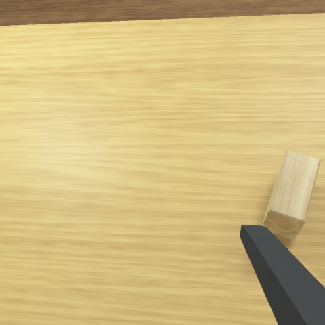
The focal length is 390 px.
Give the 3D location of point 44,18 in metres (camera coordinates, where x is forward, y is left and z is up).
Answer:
(1.667, 0.513, 0.628)

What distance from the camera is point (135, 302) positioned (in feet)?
1.24

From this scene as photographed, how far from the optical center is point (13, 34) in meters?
0.59

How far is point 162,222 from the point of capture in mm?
418

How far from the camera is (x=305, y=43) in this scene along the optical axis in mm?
534

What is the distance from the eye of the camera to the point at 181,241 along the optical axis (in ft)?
1.33

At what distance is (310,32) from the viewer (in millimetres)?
544

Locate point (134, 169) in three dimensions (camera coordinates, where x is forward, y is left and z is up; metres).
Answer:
(0.453, 0.033, -0.008)

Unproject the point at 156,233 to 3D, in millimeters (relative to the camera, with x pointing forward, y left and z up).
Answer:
(412, 7, -75)

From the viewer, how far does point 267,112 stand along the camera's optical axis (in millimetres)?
482

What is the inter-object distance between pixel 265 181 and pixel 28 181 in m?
0.27

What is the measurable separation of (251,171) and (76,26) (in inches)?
13.64

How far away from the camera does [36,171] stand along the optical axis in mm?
460

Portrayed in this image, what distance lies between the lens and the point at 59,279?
39.3 centimetres
